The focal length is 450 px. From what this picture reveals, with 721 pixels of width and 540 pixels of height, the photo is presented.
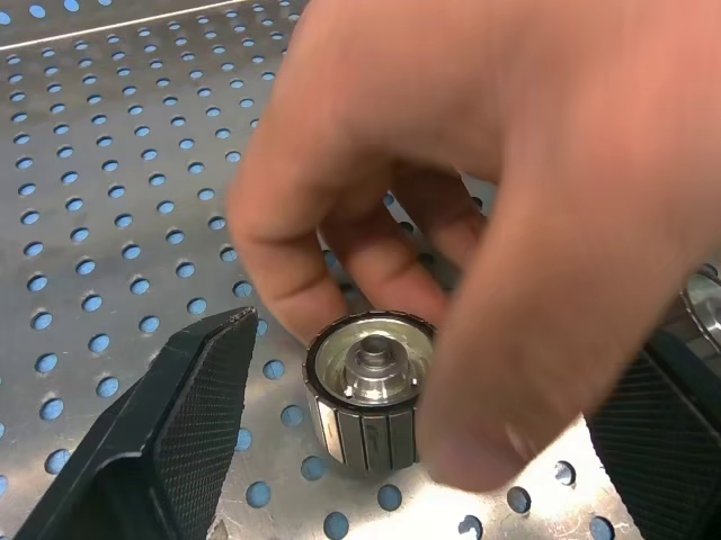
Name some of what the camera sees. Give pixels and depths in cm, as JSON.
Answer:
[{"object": "roller", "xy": [371, 403], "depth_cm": 10.6}]

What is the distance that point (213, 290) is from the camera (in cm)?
16.3

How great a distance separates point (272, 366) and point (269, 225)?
54 millimetres

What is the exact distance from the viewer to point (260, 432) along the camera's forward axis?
134mm

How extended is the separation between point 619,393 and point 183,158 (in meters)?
0.192

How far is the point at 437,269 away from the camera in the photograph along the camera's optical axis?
0.564 ft

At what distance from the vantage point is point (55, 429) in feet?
0.440

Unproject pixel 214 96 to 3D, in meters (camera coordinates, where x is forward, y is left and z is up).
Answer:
(0.231, 0.072, 0.090)

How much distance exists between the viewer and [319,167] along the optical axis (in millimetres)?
94

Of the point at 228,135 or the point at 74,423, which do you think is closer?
the point at 74,423

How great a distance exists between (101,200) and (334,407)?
0.476ft

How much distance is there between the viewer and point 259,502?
12.3 cm

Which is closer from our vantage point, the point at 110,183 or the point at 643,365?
the point at 643,365

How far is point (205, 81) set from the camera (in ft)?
0.776

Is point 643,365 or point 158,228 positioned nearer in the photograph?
point 643,365

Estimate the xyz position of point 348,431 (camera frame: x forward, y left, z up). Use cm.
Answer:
(10.9, 0.1, -4.0)

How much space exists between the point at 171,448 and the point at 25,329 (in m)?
0.127

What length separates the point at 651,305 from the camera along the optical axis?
0.063 m
